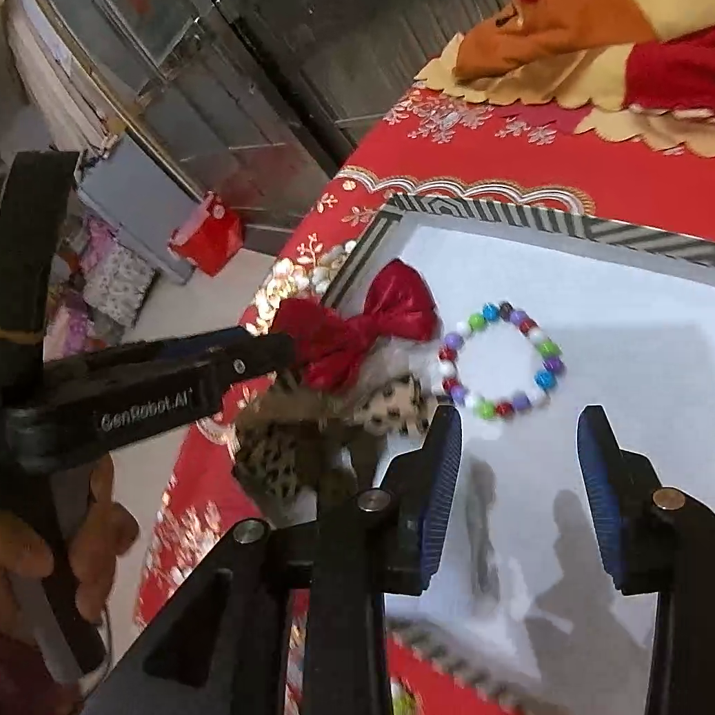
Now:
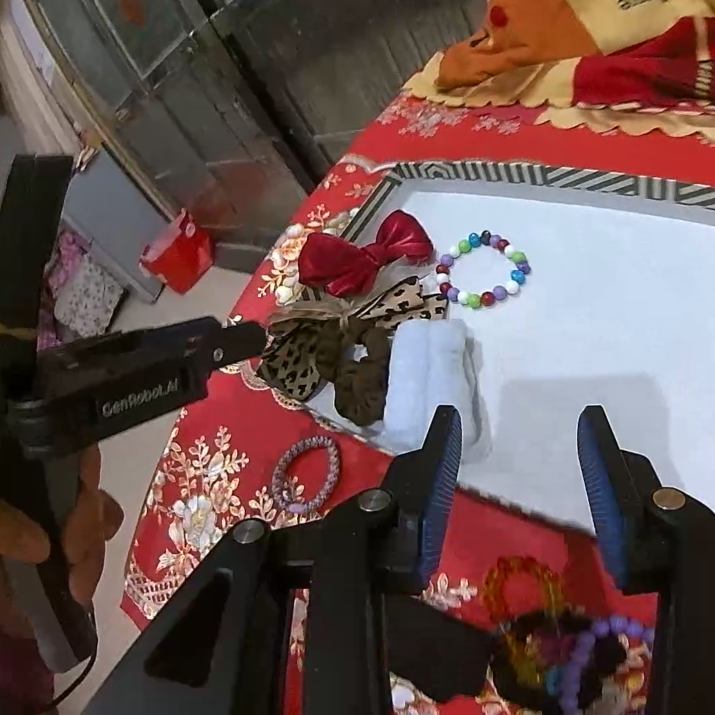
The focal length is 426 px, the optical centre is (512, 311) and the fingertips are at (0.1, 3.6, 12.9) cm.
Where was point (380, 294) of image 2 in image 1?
[366, 391]
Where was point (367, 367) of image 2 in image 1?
[352, 480]
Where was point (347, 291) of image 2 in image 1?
[325, 386]
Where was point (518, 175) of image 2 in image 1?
[550, 222]
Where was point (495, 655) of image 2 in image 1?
out of view
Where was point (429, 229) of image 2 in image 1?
[434, 288]
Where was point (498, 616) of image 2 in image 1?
out of view
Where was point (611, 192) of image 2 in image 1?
[680, 258]
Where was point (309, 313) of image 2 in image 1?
[281, 413]
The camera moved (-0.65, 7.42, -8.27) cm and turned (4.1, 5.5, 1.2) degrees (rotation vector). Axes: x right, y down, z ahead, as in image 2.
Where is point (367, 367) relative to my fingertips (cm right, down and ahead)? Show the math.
Same point in image 1: (352, 480)
Lens distortion: too large to triangulate
Estimated depth ≈ 26.6 cm
Right of the camera ≈ -9.5 cm
Down from the camera ≈ 3.7 cm
Offset = (right, down, depth) - fingertips = (-9.5, 3.7, 26.6) - (0.1, 3.6, 12.9) = (-9.6, 0.1, 13.7) cm
Is that point where the fingertips would close? no
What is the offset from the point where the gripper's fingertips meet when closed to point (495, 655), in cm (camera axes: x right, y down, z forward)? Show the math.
Same point in image 1: out of view, so can't triangulate
Estimated depth ≈ 16.3 cm
Right of the camera ≈ -0.9 cm
Down from the camera ≈ 17.4 cm
Offset = (right, down, depth) - fingertips = (-0.9, 17.4, 16.3) - (0.1, 3.6, 12.9) = (-1.0, 13.8, 3.4) cm
Is that point where the fingertips would close? no
